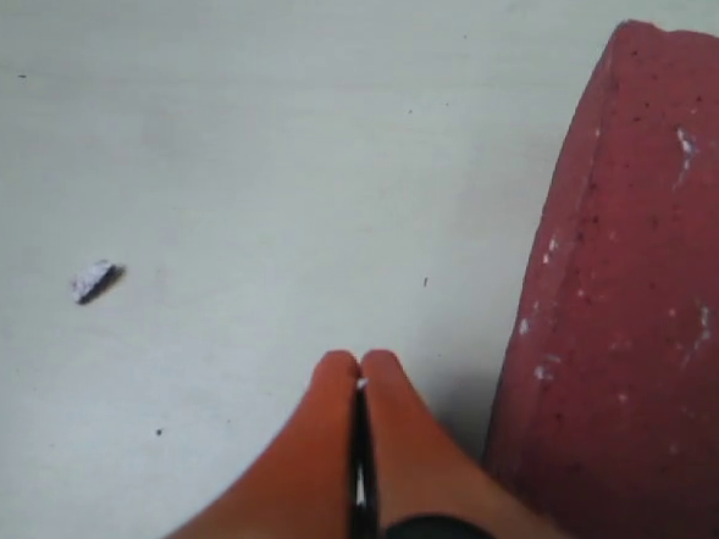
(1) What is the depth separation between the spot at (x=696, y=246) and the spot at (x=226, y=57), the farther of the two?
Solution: 0.09 metres
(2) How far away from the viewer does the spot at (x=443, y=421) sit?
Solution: 0.16 metres
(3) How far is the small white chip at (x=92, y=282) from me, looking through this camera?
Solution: 0.18 metres
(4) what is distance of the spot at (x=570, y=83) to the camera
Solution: 0.19 metres
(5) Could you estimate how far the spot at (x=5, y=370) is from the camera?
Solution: 0.17 metres
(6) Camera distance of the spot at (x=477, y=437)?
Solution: 0.16 metres
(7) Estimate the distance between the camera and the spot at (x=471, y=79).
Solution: 0.19 metres
